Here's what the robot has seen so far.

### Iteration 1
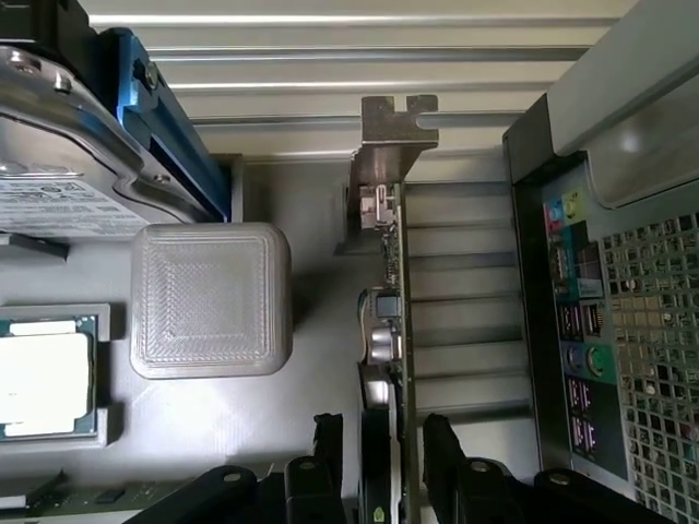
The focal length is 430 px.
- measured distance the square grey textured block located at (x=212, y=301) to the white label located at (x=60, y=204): 10.0 cm

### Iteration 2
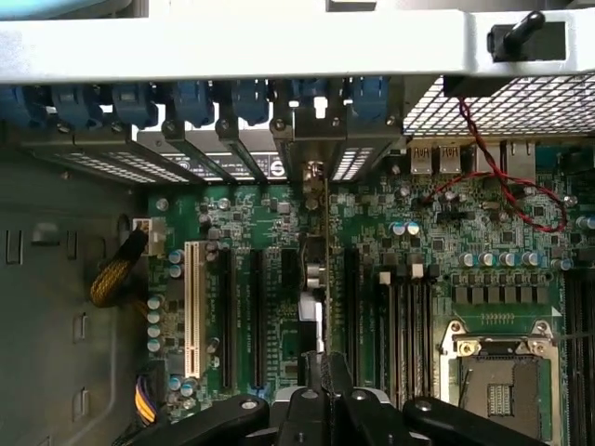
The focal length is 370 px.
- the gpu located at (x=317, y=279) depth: 18.7 cm
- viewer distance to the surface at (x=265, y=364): 24.1 cm
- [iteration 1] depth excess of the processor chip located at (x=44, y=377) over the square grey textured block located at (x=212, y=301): 11.3 cm
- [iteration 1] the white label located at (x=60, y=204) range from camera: 14.1 cm
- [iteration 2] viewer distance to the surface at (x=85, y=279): 19.2 cm
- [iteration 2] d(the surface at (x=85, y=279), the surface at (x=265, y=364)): 12.1 cm
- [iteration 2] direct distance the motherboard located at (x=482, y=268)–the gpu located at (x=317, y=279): 12.4 cm
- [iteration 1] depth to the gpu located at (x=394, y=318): 14.3 cm
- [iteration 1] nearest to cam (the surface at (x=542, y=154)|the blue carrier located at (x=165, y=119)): the blue carrier located at (x=165, y=119)
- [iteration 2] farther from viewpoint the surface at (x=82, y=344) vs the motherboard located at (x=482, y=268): the motherboard located at (x=482, y=268)
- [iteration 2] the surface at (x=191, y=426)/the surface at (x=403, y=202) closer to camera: the surface at (x=191, y=426)
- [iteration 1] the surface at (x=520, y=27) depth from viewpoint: 24.9 cm
